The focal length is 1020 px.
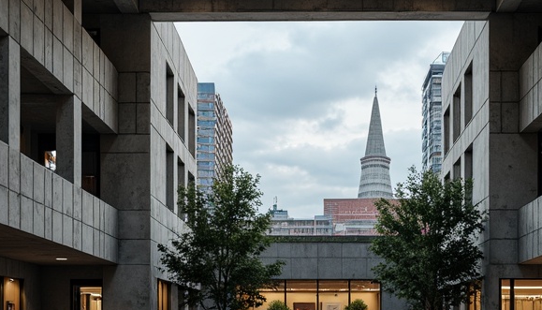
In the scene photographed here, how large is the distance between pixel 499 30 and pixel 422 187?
25.1 feet

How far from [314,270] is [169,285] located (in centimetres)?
1300

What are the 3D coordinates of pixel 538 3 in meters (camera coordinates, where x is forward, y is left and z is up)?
(41.29, -10.99, 6.23)

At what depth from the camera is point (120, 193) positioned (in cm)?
4309

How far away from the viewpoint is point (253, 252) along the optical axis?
155 feet

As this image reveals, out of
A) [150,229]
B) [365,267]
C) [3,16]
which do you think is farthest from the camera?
[365,267]

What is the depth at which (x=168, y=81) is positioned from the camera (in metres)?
50.8

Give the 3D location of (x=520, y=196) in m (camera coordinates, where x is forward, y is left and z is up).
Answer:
(41.69, -10.27, -1.70)

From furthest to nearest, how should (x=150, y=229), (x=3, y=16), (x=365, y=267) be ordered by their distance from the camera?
1. (x=365, y=267)
2. (x=150, y=229)
3. (x=3, y=16)

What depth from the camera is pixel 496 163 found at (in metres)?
41.7

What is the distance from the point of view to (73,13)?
1340 inches

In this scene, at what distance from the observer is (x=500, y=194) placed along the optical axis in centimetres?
4181

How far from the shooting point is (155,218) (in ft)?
147

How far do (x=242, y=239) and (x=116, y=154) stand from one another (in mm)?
7143

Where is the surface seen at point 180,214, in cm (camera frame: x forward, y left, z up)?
(5128, 453, -294)

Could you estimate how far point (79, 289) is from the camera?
1842 inches

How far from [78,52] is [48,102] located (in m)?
2.14

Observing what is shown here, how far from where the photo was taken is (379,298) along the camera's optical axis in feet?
200

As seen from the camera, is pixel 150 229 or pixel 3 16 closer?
pixel 3 16

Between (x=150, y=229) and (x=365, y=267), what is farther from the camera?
(x=365, y=267)

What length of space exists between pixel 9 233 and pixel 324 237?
33443 mm

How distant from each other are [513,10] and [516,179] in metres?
7.00
